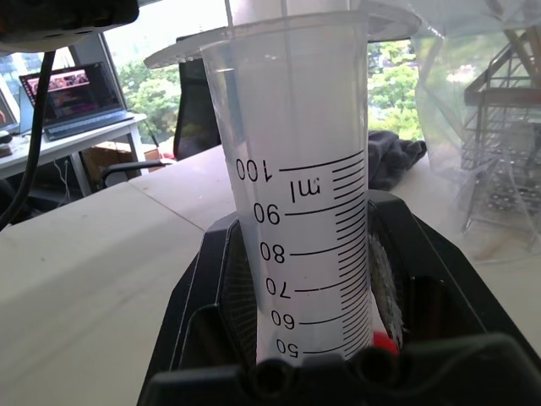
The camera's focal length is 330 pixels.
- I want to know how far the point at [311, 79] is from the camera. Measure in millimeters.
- I'd say 67 millimeters.
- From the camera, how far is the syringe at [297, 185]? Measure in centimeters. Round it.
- It's about 7 centimeters away.
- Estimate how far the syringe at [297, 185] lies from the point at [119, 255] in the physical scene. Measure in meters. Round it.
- Looks like 0.33 meters.
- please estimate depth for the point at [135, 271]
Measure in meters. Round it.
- Maybe 0.32 meters.
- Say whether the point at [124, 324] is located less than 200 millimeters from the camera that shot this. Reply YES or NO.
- NO.
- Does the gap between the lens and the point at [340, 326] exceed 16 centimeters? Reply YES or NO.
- NO.
